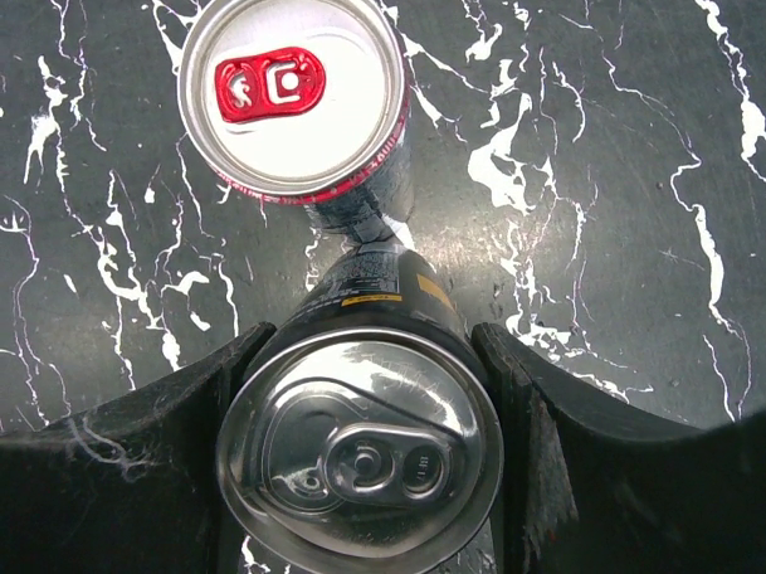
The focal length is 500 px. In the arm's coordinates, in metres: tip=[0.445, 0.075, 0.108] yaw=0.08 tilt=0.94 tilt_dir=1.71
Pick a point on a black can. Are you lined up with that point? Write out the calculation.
Black can: pixel (361, 437)
Going straight down, the gripper lands at: (376, 332)
Gap right in the image ≈ 0.003 m
Gap up in the image ≈ -0.016 m
Image right, in the arm's axes = (cos(yaw), sin(yaw)) = (cos(0.08), sin(0.08)) = (0.997, 0.080)
Image up, in the arm's axes = (-sin(yaw), cos(yaw)) = (-0.080, 0.997)
Move = gap right · image right + gap up · image up = 0.003 · (0.997, 0.080) + (-0.016) · (-0.080, 0.997) = (0.004, -0.016) m
New position = tip + move = (0.445, 0.075) + (0.004, -0.016) = (0.449, 0.059) m
Distance to move = √(0.004² + (-0.016)²) = 0.016 m
Lined up (within 0.02 m)? 0.016 < 0.02, so yes
